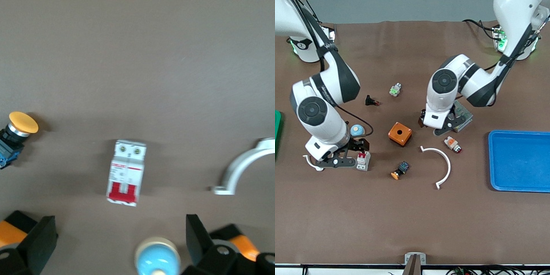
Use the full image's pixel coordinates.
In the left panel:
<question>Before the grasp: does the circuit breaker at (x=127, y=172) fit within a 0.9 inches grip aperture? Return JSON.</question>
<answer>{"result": false}</answer>
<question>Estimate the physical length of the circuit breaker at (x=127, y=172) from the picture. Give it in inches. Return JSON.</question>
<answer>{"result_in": 3.0}</answer>
